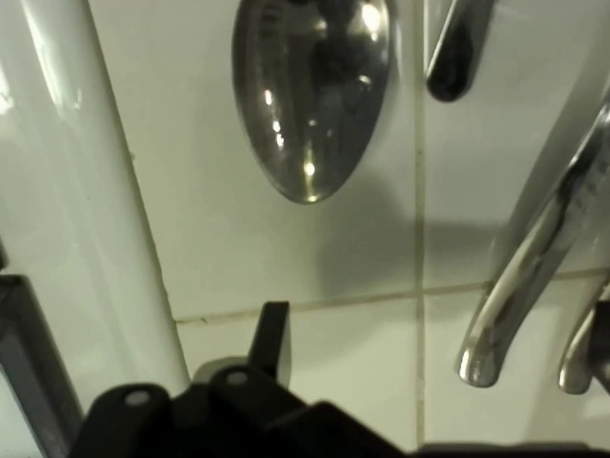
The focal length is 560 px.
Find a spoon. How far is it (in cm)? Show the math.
Pixel: (312, 32)
Opposite edges: (233, 87), (385, 87)
Apparent span = 385 - 233 = 152 px
Actual span ≈ 3.6 cm
Distance from the camera = focal length × actual span / apparent span = 560 × 3.6 / 152 = 13.3 cm
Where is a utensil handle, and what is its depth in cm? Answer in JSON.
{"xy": [522, 280], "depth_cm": 18.0}
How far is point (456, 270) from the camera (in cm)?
18.1
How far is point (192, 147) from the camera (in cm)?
15.3
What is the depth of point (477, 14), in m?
0.140
